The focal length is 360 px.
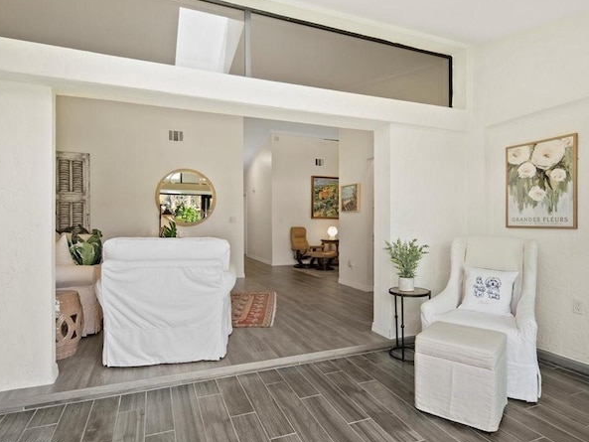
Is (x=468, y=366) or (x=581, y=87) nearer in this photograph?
(x=468, y=366)

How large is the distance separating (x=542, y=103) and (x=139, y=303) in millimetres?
3741

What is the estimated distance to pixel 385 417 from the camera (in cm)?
223

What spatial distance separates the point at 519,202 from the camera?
3.37 meters

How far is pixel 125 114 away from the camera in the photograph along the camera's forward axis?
6.46 m

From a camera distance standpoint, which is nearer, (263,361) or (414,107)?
(263,361)

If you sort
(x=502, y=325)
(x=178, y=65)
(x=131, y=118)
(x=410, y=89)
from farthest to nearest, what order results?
(x=131, y=118)
(x=410, y=89)
(x=178, y=65)
(x=502, y=325)

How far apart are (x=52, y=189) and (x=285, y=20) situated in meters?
2.32

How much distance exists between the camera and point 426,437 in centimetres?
203

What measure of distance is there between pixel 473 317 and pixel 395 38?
8.76 ft

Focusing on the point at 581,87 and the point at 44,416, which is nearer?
the point at 44,416

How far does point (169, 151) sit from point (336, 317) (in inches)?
176

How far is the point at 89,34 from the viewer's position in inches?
117

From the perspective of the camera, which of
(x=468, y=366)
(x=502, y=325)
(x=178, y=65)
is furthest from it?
(x=178, y=65)

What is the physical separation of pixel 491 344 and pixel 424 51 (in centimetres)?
299

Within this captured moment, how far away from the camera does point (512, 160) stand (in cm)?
344

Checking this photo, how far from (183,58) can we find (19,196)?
5.29ft

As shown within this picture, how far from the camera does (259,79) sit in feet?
9.66

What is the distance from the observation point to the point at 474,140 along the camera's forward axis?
3.77 meters

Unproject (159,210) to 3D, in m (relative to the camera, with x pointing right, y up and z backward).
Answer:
(-2.45, 0.20, -6.65)

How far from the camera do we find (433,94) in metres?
3.90

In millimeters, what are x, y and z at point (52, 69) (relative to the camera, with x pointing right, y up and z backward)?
(-1571, 985, -2403)

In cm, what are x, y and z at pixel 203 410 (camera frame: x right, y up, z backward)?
(-59, -122, -234)
